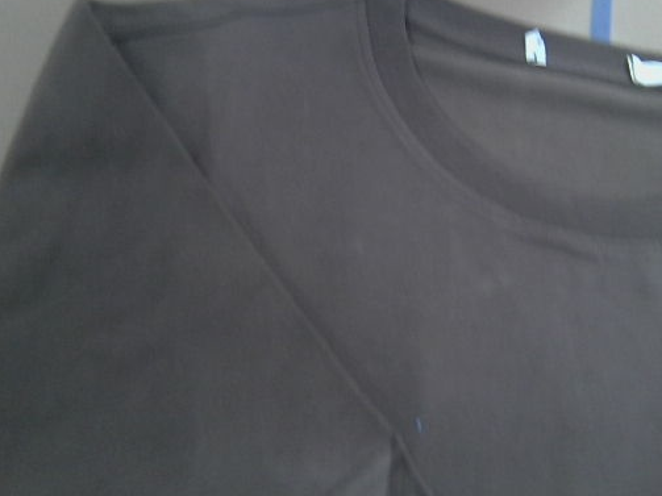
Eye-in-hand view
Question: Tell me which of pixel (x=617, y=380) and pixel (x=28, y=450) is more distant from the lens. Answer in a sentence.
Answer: Pixel (x=617, y=380) is the more distant one.

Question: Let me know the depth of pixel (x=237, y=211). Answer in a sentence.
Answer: It's 0.225 metres away.

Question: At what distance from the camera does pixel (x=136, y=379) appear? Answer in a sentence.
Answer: I'd say 0.204 metres.

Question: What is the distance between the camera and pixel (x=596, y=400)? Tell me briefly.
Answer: Looks like 0.225 metres.

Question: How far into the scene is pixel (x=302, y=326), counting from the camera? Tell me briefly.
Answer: Roughly 0.216 metres.

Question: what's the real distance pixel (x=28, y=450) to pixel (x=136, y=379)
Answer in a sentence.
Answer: That's roughly 0.037 metres.

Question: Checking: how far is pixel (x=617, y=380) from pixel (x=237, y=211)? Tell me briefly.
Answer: approx 0.156 metres

